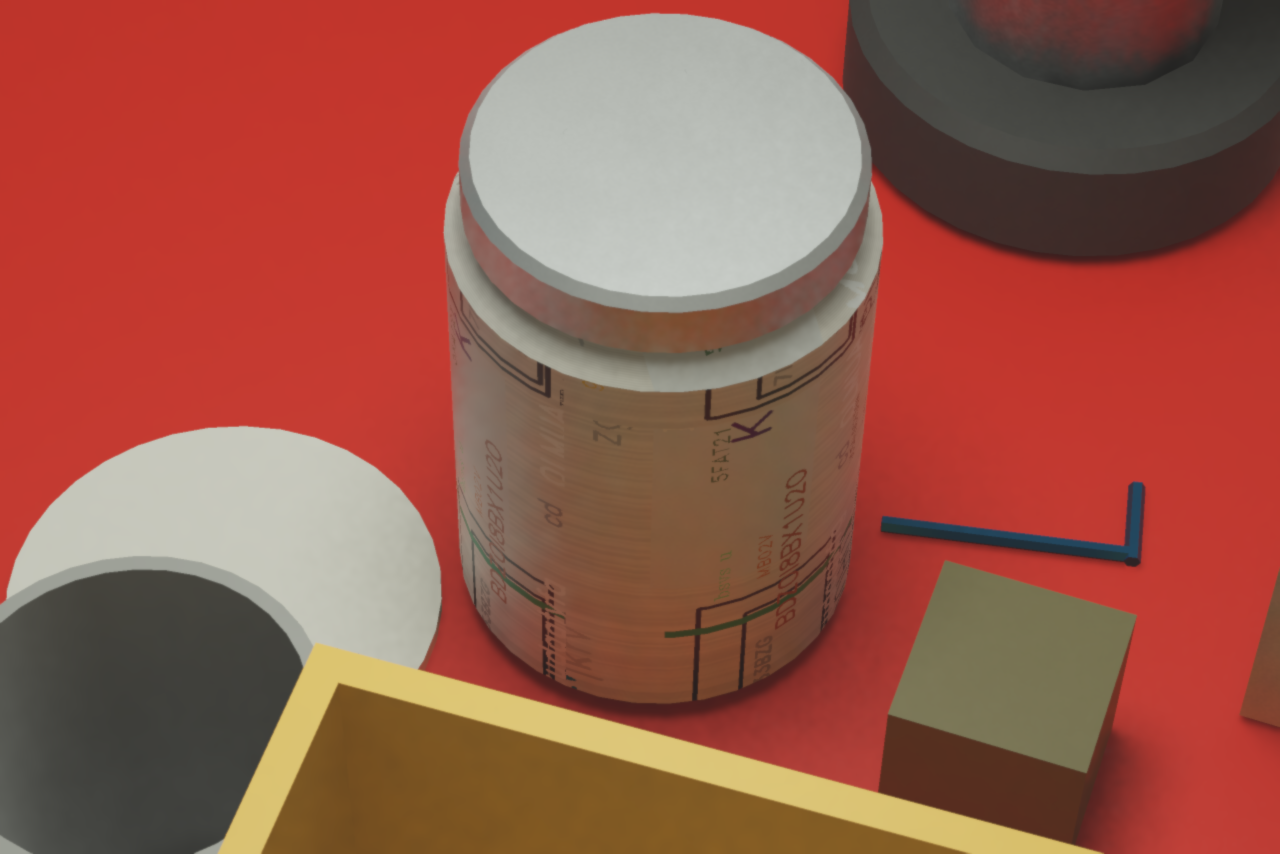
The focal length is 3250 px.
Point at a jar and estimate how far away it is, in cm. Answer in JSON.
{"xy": [660, 353], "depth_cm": 58.5}
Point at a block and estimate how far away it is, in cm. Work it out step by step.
Pixel: (1006, 703)
Opposite edges: (902, 674), (1109, 733)
Size in the image = √((1109 − 902)² + (733 − 674)²) = 215 px
Real size ≈ 4.1 cm
Distance = focal length × real size / size in the image = 3250 × 4.1 / 215 = 62.0 cm
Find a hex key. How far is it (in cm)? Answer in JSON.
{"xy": [1038, 541], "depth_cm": 69.3}
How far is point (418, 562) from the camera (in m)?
0.687
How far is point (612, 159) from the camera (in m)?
0.595
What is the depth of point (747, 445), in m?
0.603
